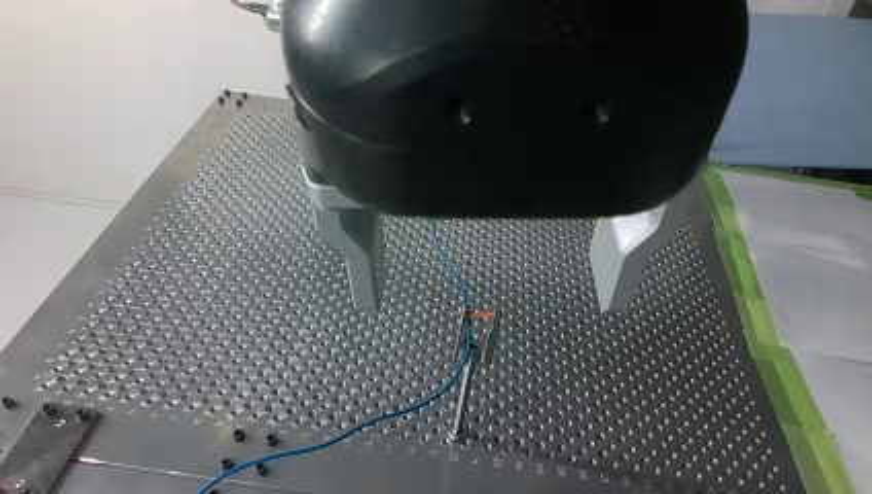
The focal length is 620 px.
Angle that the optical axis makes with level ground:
38°
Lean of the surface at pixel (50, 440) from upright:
89°
